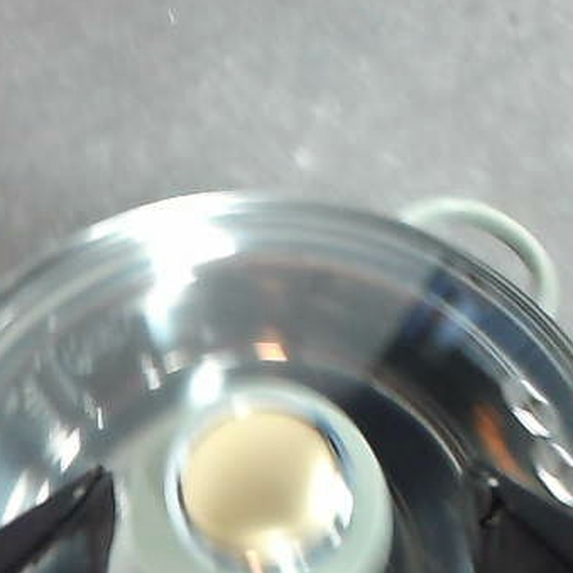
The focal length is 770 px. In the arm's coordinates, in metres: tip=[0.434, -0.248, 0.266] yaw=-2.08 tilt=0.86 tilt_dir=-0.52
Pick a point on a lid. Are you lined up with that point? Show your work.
Lid: pixel (311, 460)
Going straight down, the gripper lands at: (286, 557)
Offset right in the picture ~ 0.007 m
Offset up in the picture ~ 0.023 m
Picture right, in the arm's axes = (cos(yaw), sin(yaw)) = (cos(-2.08), sin(-2.08)) = (-0.487, -0.873)
Picture up, in the arm's axes = (-sin(yaw), cos(yaw)) = (0.873, -0.487)
Move = offset right * picture right + offset up * picture up = 0.007 * (-0.487, -0.873) + 0.023 * (0.873, -0.487) = (0.017, -0.017) m
New position = tip + move = (0.434, -0.248) + (0.017, -0.017) = (0.451, -0.265) m
Distance to move = sqrt(0.017**2 + (-0.017)**2) = 0.024 m
Lined up (within 0.02 m)? 0.024 >= 0.02, so no
